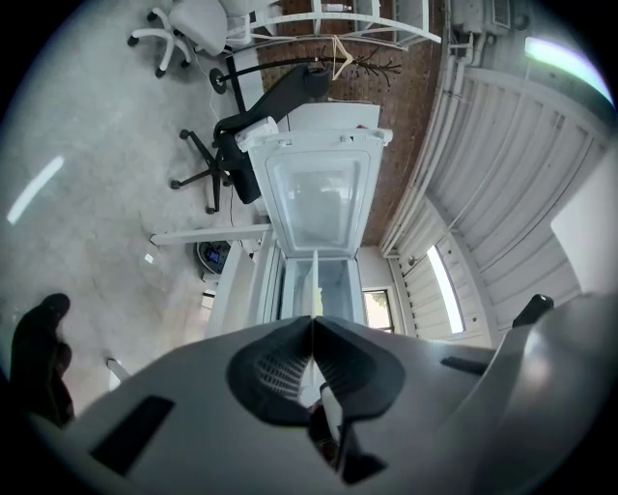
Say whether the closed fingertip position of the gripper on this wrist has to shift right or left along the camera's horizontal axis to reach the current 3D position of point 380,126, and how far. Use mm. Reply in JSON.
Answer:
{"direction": "right", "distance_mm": 911}

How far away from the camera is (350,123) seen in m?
1.043

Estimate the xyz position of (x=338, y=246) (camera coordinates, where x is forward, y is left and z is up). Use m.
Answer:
(0.425, -0.086, 0.001)

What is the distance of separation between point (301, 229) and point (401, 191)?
105.44 inches

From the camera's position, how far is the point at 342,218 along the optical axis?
0.340 metres

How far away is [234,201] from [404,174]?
2502 mm

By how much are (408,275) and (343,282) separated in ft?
9.919

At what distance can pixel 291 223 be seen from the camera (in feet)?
1.192

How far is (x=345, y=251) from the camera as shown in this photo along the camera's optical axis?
44.0cm

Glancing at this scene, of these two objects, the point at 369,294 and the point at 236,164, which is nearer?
the point at 236,164

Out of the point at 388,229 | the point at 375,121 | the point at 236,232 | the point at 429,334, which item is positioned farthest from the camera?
the point at 388,229

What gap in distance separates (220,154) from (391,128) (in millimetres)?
2022

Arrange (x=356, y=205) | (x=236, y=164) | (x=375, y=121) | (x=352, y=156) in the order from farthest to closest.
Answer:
(x=375, y=121)
(x=236, y=164)
(x=356, y=205)
(x=352, y=156)

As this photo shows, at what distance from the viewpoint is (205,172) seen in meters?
0.826

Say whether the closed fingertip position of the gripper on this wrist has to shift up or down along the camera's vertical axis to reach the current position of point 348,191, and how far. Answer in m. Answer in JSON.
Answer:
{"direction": "up", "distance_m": 0.165}

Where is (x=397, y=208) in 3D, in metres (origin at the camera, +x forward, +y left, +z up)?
(2.563, -1.728, 0.748)

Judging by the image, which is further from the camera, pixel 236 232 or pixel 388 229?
pixel 388 229

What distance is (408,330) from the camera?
231.8cm

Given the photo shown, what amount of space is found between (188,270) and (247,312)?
838mm

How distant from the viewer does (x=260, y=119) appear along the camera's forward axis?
67.6 cm

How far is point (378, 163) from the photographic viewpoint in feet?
0.744

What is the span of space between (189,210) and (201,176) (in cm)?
24.6

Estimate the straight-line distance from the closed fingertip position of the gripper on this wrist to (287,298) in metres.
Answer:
0.314

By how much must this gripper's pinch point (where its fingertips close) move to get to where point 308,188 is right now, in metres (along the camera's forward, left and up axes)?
(0.173, 0.009, 0.172)

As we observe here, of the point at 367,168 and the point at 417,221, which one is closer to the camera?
the point at 367,168

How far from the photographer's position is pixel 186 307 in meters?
0.760

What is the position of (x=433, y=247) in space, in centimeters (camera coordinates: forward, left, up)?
(159.6, -164.2, -2.1)
